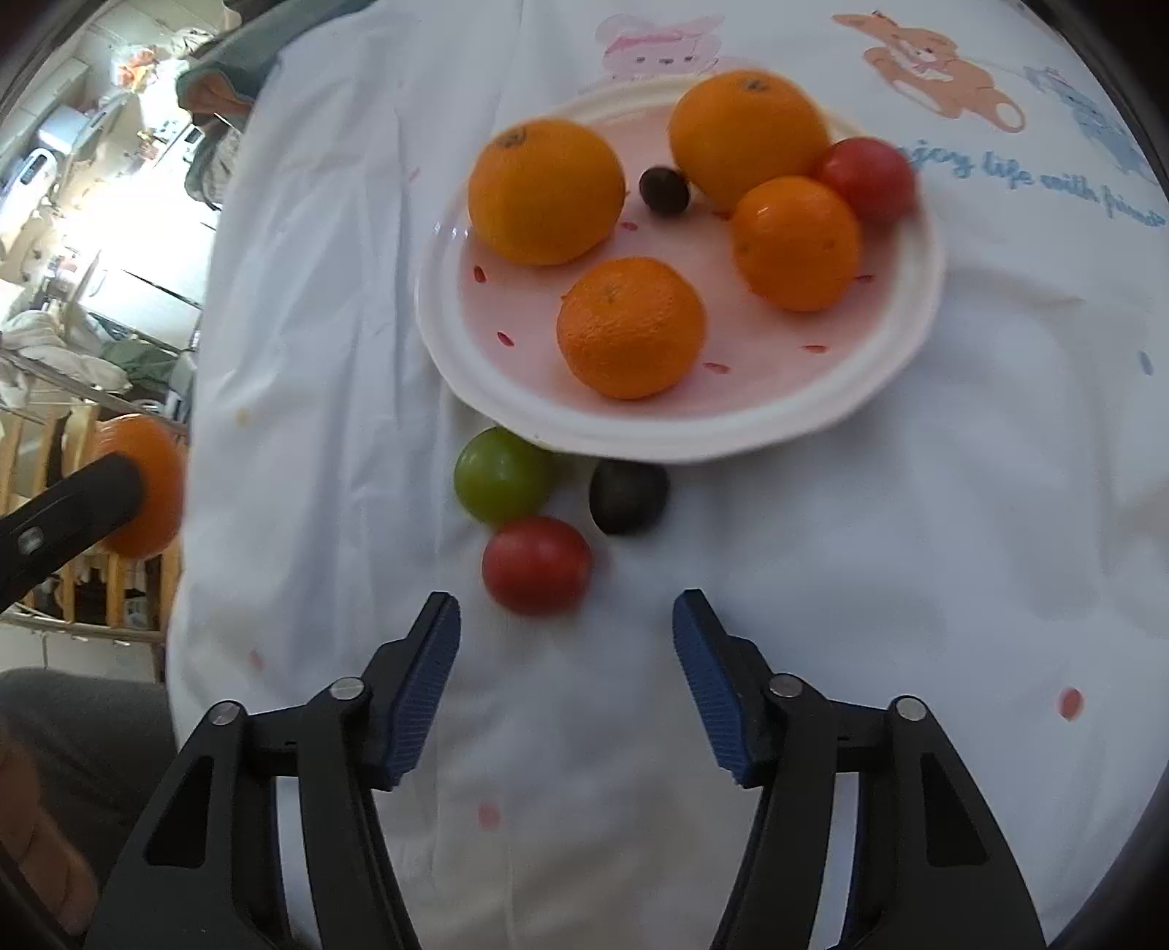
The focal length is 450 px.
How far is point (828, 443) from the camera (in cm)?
11.1
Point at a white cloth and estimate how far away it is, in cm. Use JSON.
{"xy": [947, 572], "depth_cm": 8.8}
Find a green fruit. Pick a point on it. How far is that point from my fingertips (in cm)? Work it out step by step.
Where the fingertips would meet: pixel (570, 610), depth ≈ 12.9 cm
Green fruit: pixel (505, 479), depth ≈ 13.4 cm
Ahead = object depth − fingertip depth = 13.4 − 12.9 = 0.5 cm
Right of the fingertips ≈ -2.0 cm
Down from the fingertips ≈ -3.8 cm
Total distance = √(ahead² + right² + down²) = √(0.5² + (-2.0)² + (-3.8)²) = 4.3 cm
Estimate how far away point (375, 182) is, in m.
0.215
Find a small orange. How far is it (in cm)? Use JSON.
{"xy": [630, 324], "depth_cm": 11.6}
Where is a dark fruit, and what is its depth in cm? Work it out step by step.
Location: (627, 492)
Opposite edges: (589, 497), (667, 497)
Span in the image = 667 − 589 = 78 px
Actual span ≈ 2.2 cm
Distance from the camera = focal length × actual span / span in the image = 450 × 2.2 / 78 = 12.7 cm
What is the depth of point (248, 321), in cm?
22.5
